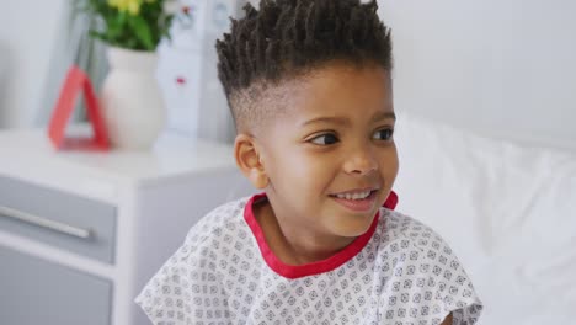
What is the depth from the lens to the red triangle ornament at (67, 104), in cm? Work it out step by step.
Opposite edges: (77, 65), (77, 150)
Real span across the line of sight ≈ 12.5 cm
Span in the image = 150 - 65 = 85 px
Focal length ≈ 1310 px
Depth = focal length · real span / span in the image = 1310 · 12.5 / 85 = 192.6 cm
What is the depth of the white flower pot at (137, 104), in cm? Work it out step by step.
Opposite edges: (132, 49), (132, 150)
Real span across the line of sight ≈ 15.0 cm
Span in the image = 150 - 49 = 101 px
Depth = focal length · real span / span in the image = 1310 · 15.0 / 101 = 194.6 cm
